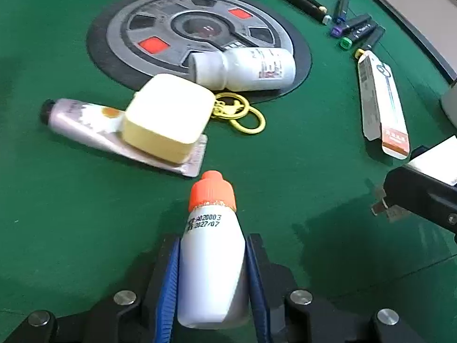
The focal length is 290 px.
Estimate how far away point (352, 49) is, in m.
0.309
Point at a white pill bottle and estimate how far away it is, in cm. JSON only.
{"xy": [245, 67], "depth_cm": 19.9}
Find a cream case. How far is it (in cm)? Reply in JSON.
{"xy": [167, 119], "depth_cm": 16.2}
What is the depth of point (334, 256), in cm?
16.0
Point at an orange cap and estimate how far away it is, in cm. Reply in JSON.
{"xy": [212, 193], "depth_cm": 12.4}
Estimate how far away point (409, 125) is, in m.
0.248
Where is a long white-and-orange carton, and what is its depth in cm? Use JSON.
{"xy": [383, 105], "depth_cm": 22.3}
